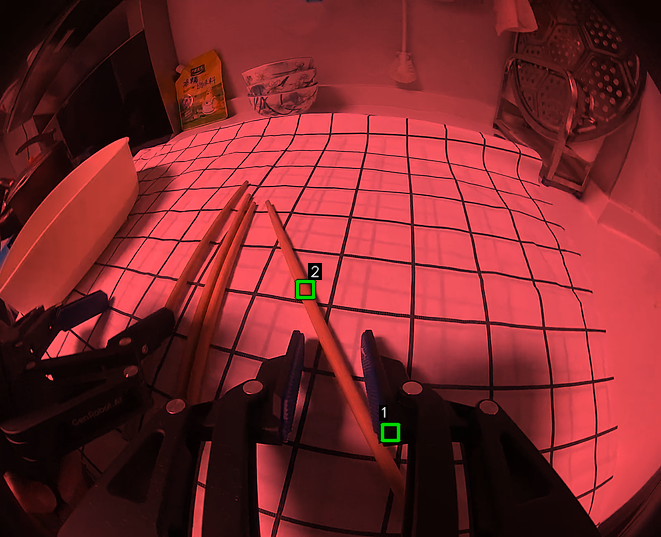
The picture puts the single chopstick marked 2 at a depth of 149 mm.
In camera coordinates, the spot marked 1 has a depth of 65 mm.
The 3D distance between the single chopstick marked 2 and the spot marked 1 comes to 99 mm.
